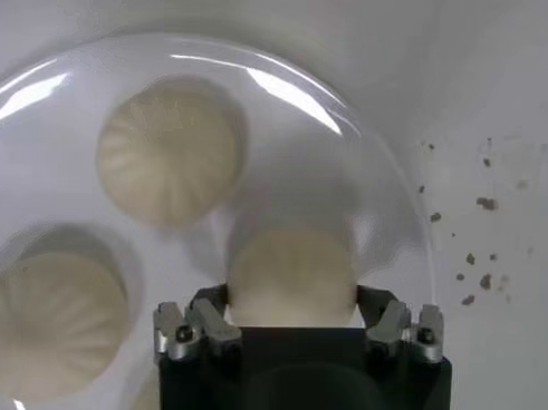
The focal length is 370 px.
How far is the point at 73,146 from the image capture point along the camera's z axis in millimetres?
225

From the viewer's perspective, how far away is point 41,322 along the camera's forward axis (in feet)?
0.658

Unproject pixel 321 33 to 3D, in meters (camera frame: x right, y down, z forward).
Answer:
(0.033, -0.117, 0.249)

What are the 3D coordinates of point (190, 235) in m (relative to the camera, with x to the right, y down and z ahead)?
(-0.054, 0.020, 0.237)

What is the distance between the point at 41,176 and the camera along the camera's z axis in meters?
0.223

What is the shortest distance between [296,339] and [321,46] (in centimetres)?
19.2

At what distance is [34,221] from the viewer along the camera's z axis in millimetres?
224

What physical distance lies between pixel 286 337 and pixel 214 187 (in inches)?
4.20

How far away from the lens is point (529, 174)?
26.4cm

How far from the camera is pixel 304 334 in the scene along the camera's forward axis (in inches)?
6.27

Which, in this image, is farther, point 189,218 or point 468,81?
point 468,81

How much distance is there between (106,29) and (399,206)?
0.225 meters

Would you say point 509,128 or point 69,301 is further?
point 509,128

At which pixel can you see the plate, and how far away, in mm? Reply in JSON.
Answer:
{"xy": [388, 240], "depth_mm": 249}

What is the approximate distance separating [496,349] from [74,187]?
309mm

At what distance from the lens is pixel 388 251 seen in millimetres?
250

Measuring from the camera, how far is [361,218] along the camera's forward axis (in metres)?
0.247
